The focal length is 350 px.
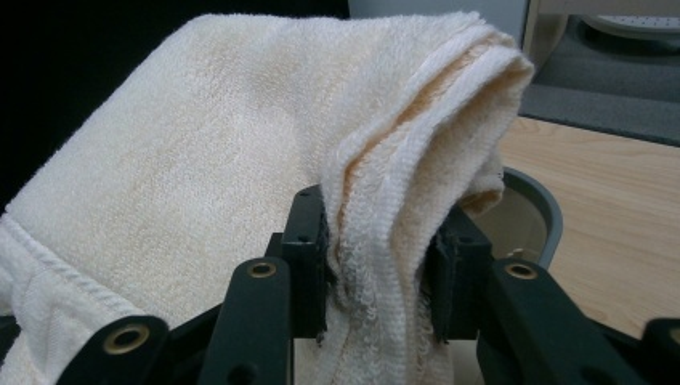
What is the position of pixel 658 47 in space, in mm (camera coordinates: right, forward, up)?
(1257, 1368, 571)

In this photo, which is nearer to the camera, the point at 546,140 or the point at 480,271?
the point at 480,271

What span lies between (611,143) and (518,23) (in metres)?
1.020

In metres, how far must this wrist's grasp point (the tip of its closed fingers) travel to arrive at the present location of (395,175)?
0.042

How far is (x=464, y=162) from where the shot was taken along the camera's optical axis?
2.98 inches

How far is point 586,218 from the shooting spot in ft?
0.873

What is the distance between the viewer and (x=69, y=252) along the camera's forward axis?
0.320 feet

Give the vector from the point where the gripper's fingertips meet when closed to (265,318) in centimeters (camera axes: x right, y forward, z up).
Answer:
(-2.0, -5.8, -1.3)

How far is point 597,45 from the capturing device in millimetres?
1468

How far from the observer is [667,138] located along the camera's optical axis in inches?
41.23

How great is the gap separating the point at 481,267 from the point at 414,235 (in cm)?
1.5

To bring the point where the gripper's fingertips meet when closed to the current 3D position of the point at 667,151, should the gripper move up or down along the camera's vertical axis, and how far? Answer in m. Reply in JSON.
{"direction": "up", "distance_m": 0.041}

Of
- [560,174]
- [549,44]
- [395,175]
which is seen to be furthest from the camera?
[549,44]

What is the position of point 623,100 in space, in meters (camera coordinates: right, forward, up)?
(0.986, 1.202, 0.319)

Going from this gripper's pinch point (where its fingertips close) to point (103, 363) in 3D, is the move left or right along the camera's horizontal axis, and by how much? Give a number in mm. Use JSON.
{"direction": "left", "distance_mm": 42}

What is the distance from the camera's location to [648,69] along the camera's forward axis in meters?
1.283

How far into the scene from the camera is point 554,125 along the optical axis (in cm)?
34.5

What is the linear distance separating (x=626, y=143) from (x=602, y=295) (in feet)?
0.542

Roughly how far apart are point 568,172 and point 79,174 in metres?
0.341

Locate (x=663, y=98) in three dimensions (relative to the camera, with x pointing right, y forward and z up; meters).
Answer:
(1.092, 1.170, 0.315)

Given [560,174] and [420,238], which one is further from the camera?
[560,174]

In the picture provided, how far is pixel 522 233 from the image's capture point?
203 millimetres

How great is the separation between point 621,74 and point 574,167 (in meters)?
1.380

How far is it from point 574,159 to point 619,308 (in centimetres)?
14.2

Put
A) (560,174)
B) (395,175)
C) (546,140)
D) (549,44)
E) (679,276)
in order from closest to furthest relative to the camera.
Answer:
(395,175), (679,276), (560,174), (546,140), (549,44)

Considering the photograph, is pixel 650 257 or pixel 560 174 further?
pixel 560 174

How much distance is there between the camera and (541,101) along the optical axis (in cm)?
129.0
